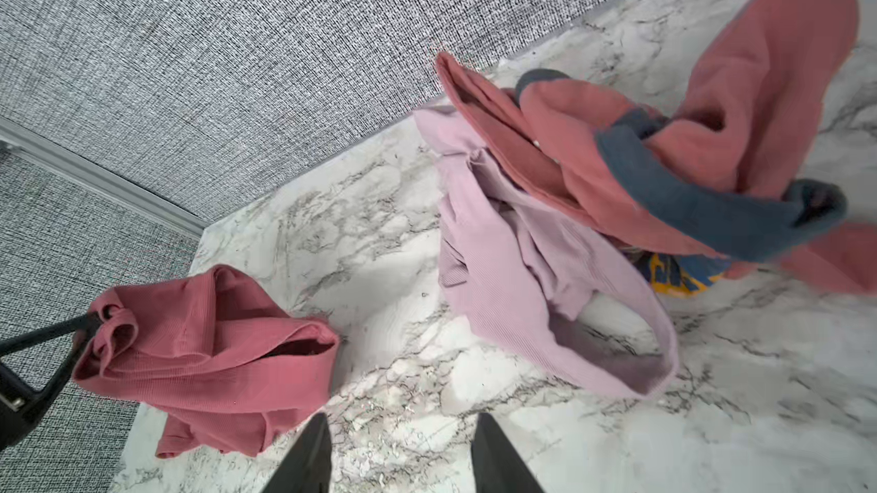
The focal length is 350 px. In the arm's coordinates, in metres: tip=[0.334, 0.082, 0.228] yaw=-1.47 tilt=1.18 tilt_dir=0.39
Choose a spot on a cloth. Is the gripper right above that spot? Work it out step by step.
Cloth: pixel (195, 347)
Spot straight below the gripper: (580, 470)
Gap right in the image ≈ -0.244 m
Gap up in the image ≈ 0.085 m
Image right, in the arm's axes = (cos(yaw), sin(yaw)) = (cos(-1.47), sin(-1.47)) = (0.101, -0.995)
Image up, in the arm's axes = (-sin(yaw), cos(yaw)) = (0.995, 0.101)
Move = gap right · image right + gap up · image up = -0.244 · (0.101, -0.995) + 0.085 · (0.995, 0.101) = (0.060, 0.251) m
New position = tip + move = (0.334, 0.082) + (0.060, 0.251) = (0.394, 0.333) m
Length of the move = √(0.060² + 0.251²) = 0.258 m
Lined up (within 0.02 m)? 0.258 ≥ 0.02, so no
